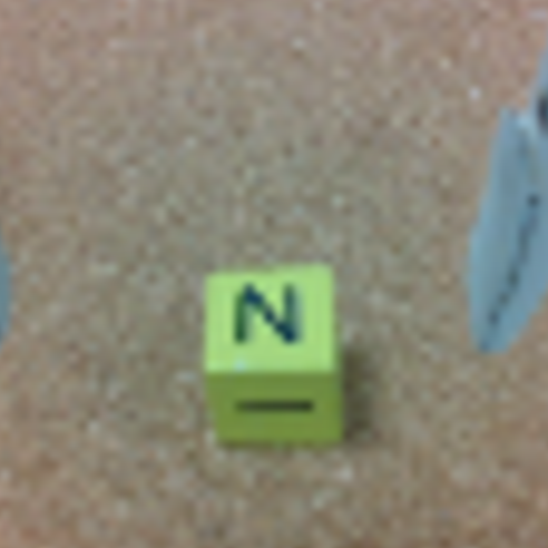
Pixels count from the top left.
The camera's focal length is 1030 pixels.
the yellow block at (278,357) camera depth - 263 mm
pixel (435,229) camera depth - 335 mm
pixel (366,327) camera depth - 311 mm
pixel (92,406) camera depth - 298 mm
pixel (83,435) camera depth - 291 mm
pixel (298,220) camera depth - 343 mm
